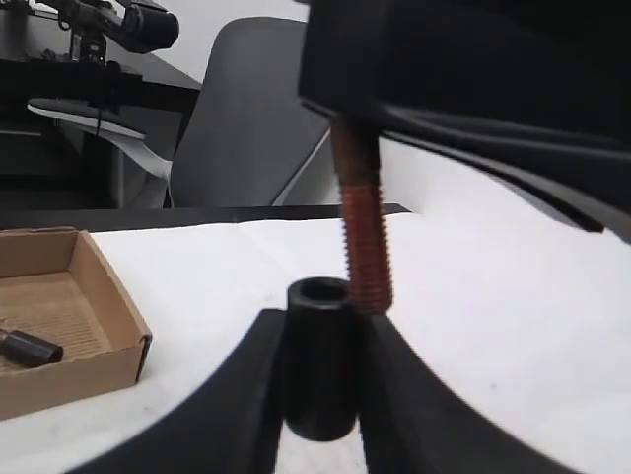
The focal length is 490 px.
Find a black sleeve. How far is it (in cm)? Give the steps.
Pixel: (321, 375)
Endpoints: (316, 441), (325, 278)
Apparent span = sqrt((325 - 316)^2 + (441 - 278)^2) = 163 px
Actual span: about 3.6 cm
Depth = focal length * actual span / apparent span = 490 * 3.6 / 163 = 10.8 cm
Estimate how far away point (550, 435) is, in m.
0.41
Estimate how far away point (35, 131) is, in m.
2.54
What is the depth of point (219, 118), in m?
1.12
